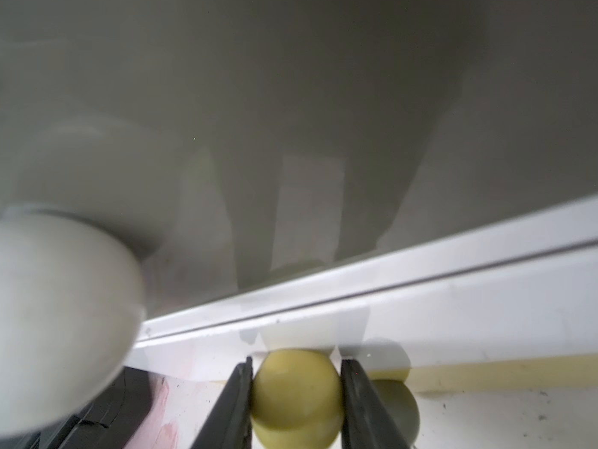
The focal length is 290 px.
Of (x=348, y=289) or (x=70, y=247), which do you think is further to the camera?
(x=348, y=289)

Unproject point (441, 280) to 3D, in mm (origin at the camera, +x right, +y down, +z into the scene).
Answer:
(26, 10, 54)

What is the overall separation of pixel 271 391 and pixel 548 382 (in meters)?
0.131

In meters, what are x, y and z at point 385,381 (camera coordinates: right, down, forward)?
(0.039, 0.066, 0.134)

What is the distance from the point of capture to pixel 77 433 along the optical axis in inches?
9.56

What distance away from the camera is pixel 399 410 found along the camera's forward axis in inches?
5.02

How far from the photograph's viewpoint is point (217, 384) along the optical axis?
25.0cm

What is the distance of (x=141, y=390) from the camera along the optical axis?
28.2 cm

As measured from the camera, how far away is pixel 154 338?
0.100m

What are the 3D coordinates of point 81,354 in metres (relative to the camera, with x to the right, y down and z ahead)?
(-0.030, 0.016, 0.039)

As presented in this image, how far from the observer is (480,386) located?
0.147 m

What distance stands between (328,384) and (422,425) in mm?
106

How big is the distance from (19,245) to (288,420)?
0.075 m

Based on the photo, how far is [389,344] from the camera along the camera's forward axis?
0.270 feet

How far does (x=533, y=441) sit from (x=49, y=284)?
0.185m

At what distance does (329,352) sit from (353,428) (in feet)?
0.063

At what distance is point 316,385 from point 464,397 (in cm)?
11.1

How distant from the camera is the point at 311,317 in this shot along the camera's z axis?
6.9 centimetres

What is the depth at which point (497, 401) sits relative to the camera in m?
0.145
